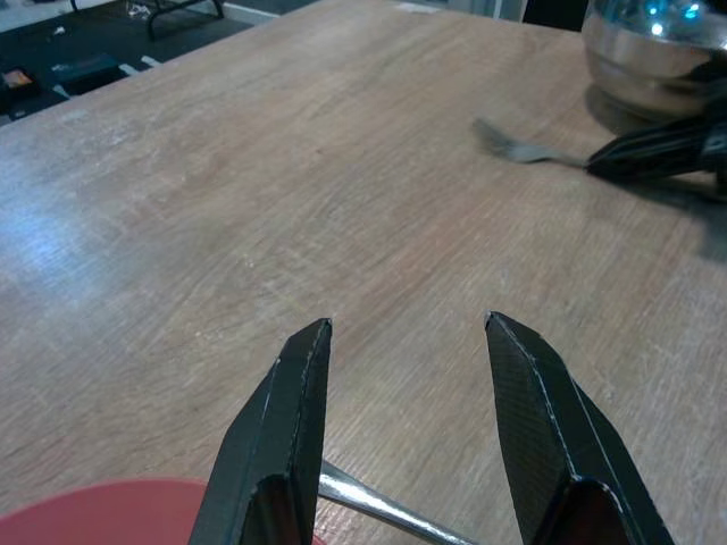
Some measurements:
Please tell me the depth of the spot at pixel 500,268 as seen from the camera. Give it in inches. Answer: 9.6 in
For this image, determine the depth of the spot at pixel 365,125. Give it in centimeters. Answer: 37.4 cm
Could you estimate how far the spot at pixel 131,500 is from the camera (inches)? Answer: 6.5 in
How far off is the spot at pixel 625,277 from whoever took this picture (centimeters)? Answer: 23.1 cm
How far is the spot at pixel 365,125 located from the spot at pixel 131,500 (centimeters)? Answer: 30.2 cm
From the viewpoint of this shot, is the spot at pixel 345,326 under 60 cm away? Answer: yes
